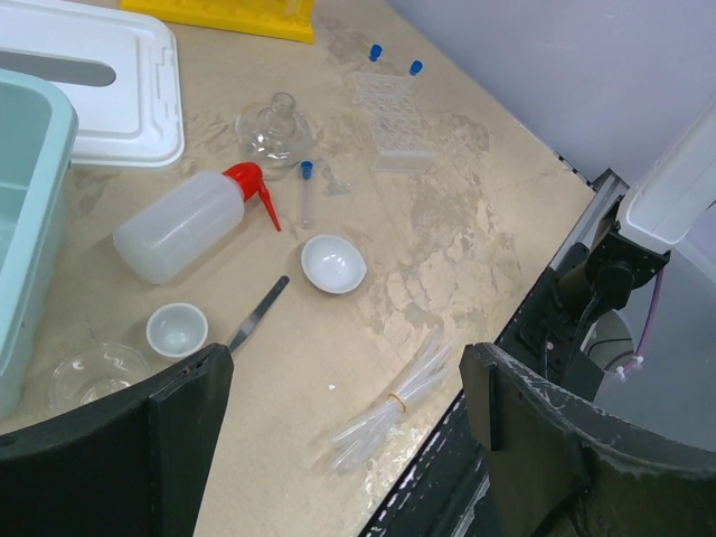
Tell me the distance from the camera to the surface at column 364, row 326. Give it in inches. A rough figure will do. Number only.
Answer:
19
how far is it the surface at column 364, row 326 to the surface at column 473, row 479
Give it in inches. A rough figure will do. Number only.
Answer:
7
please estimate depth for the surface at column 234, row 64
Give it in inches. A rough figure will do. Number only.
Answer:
23
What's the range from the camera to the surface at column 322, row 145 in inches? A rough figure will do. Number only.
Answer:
23
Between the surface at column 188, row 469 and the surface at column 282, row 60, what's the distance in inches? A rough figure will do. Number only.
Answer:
24
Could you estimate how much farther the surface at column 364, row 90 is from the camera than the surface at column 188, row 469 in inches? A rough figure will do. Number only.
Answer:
21
